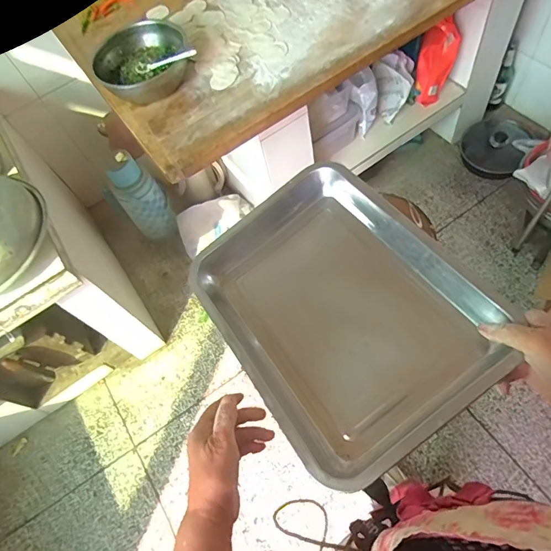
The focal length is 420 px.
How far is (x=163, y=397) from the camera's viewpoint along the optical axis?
4.809 ft

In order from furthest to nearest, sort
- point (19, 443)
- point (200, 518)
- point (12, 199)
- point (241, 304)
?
point (19, 443) > point (12, 199) > point (241, 304) > point (200, 518)

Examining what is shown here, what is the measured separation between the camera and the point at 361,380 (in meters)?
0.47

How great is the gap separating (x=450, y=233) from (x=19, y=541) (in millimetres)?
1783

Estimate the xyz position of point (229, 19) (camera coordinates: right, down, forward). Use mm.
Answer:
(-120, -667, 1089)

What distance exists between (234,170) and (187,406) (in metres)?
0.88

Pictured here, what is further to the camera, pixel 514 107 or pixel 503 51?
pixel 514 107

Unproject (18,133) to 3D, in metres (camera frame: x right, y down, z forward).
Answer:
(-0.956, -0.529, 1.552)

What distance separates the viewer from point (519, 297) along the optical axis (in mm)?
1390

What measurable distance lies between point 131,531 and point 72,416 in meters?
0.44

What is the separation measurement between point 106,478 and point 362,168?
1.38m

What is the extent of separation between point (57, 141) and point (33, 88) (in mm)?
212

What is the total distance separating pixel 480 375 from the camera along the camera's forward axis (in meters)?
0.39

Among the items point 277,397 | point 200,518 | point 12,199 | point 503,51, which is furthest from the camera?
point 503,51

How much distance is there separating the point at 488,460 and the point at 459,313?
990 millimetres

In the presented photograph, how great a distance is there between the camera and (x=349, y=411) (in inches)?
18.05

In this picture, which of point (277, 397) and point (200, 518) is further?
point (277, 397)

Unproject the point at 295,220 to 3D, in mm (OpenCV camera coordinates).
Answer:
(28, -76, 577)

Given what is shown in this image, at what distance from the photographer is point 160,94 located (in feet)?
3.18

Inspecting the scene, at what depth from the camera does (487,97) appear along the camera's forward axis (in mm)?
1759

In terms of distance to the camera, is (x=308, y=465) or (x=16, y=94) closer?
(x=308, y=465)

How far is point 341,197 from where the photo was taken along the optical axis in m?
0.57

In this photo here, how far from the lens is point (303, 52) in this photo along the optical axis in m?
0.99
